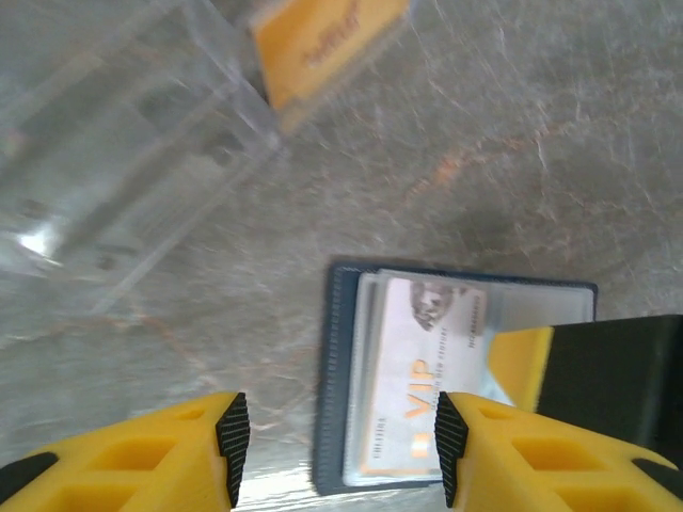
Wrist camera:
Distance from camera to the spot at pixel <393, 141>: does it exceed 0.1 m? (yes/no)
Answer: yes
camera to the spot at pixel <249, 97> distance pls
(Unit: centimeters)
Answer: ~17.7 cm
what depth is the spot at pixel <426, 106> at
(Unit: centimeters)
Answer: ~20.6 cm
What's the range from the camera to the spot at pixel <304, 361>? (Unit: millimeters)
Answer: ~186 mm
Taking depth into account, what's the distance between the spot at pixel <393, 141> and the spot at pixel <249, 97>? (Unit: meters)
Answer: ~0.069 m
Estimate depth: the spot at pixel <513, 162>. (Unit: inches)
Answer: ~8.8 in
